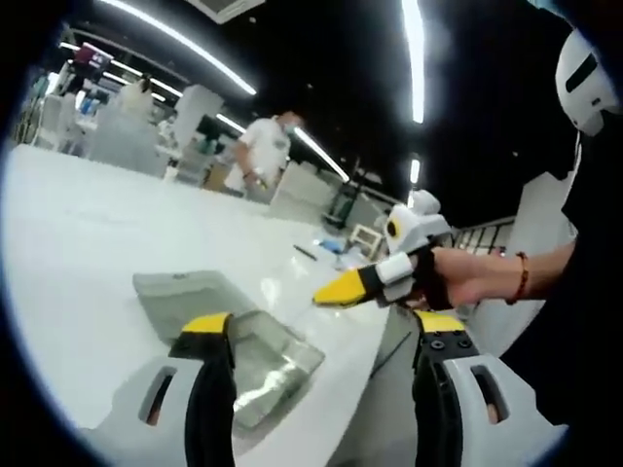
<question>At what distance from the camera does pixel (327,315) appear? Report lengths in meters.</question>
<answer>Around 0.44 metres.</answer>
<question>Give the depth of pixel (192,101) relative to the camera. Report lengths in meters.</question>
<answer>Around 3.68 metres.</answer>
<question>From this vantage point, how far off is pixel (442,148)? Report lengths in meters.</question>
<answer>Around 3.13 metres.</answer>
<question>is pixel (391,85) behind pixel (246,244) depth-wise
Answer yes or no.</question>
<answer>Yes.</answer>
<question>How far back from the lens is pixel (451,329)? Report lengths in meters.</question>
<answer>Around 0.08 metres.</answer>
<question>Can you tell how far pixel (203,101) is from the camera? Report lengths in meters.</question>
<answer>Around 3.86 metres.</answer>
<question>Quick check: how far is pixel (246,244) from pixel (203,101)? Report lengths in meters.</question>
<answer>Around 5.25 metres.</answer>
